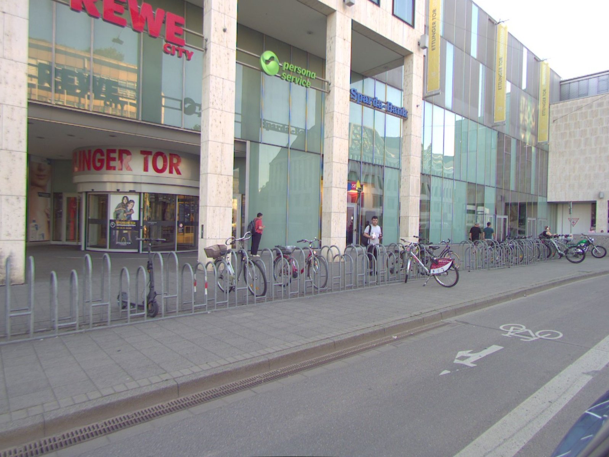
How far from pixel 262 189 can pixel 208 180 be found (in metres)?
5.34

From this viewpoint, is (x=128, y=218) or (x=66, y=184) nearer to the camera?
(x=128, y=218)

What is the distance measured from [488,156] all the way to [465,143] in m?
3.60

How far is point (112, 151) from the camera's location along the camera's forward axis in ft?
48.1

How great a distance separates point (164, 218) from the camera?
19.3 metres

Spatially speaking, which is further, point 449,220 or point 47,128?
point 449,220

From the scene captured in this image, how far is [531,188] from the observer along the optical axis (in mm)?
41074

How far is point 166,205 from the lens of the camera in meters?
19.5

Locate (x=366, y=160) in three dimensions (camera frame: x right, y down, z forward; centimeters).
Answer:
(333, -354, 2048)

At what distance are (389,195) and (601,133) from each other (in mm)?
28445

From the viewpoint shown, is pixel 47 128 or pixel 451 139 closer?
pixel 47 128

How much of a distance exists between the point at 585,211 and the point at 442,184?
24.9 m

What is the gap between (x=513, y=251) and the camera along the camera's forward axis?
46.5 feet

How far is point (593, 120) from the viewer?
37.0 m

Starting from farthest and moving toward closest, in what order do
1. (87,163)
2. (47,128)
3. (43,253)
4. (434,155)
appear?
(434,155) > (87,163) > (43,253) > (47,128)

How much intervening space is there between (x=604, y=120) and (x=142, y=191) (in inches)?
1642

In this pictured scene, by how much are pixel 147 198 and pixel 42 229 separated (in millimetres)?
5683

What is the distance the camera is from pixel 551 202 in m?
39.7

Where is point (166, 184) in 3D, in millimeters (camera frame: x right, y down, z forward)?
(-5726, -1775, 15447)

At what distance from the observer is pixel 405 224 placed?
696 inches

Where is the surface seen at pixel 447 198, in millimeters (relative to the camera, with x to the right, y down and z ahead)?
(9701, -1936, 26067)

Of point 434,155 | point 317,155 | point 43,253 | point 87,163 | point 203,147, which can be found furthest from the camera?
point 434,155

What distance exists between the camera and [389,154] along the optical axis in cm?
2172
